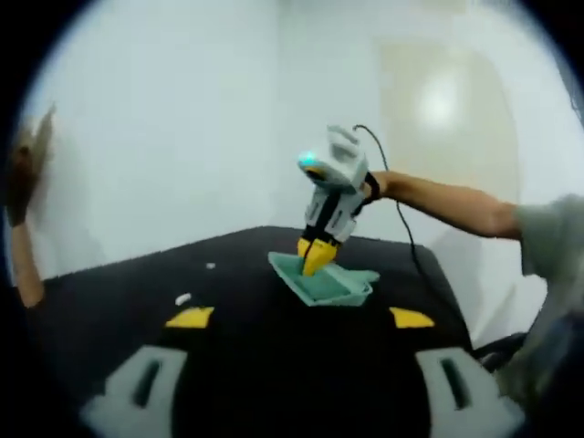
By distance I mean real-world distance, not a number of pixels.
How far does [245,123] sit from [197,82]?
11.04 inches

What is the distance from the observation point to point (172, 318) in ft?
0.621

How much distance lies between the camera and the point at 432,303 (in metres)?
0.240

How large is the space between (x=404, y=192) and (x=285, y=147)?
65.3cm

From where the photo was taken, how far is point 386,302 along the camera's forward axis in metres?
0.261

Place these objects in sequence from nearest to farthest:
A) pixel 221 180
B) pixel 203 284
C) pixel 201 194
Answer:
pixel 203 284, pixel 201 194, pixel 221 180

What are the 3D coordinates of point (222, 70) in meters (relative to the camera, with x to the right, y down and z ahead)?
(-0.302, -0.576, 0.514)

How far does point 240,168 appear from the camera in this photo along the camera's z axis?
0.707 metres

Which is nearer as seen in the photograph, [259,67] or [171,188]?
[171,188]

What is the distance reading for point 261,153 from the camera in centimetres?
80.5

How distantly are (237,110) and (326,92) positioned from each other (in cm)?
37.5

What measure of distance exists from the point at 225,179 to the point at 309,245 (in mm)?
517

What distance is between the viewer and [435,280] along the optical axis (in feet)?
1.041

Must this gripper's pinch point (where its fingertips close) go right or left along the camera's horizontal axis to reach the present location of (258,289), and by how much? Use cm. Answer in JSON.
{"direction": "left", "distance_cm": 6.9}

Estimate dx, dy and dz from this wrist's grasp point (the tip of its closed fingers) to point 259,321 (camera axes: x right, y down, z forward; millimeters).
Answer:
(-51, 77, 94)

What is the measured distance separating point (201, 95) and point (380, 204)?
74.5 centimetres

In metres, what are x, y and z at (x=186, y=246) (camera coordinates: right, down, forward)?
(-0.344, 0.074, 0.498)

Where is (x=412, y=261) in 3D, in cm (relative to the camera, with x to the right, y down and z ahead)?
(29.2, 10.3, 43.6)

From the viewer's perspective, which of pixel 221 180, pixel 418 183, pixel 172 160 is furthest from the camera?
pixel 221 180

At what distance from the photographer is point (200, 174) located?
54.8 centimetres

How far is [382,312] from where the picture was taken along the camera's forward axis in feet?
0.778

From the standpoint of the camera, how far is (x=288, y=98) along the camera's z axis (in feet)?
2.464

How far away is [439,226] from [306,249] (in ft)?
1.925

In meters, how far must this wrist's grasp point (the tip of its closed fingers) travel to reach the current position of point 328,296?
0.130

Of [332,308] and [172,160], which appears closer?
[332,308]

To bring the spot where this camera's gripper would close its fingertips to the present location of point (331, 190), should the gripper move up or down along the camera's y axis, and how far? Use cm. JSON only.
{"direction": "up", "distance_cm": 9.3}

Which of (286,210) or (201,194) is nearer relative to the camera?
(201,194)
